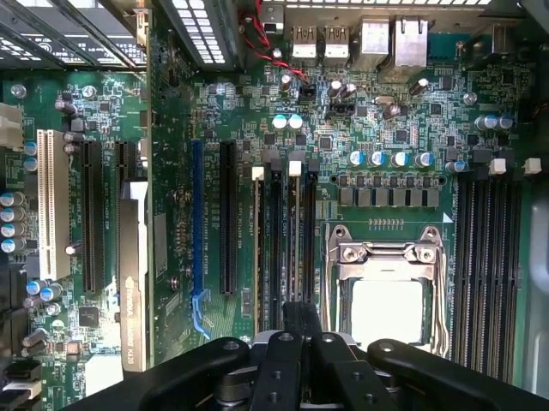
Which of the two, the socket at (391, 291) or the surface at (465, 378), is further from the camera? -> socket at (391, 291)
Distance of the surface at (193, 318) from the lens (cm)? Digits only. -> 19.4
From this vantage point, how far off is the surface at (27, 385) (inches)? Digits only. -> 8.0
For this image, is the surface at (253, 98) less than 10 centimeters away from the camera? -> no
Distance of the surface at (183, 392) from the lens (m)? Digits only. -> 0.090
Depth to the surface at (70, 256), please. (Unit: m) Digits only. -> 0.202
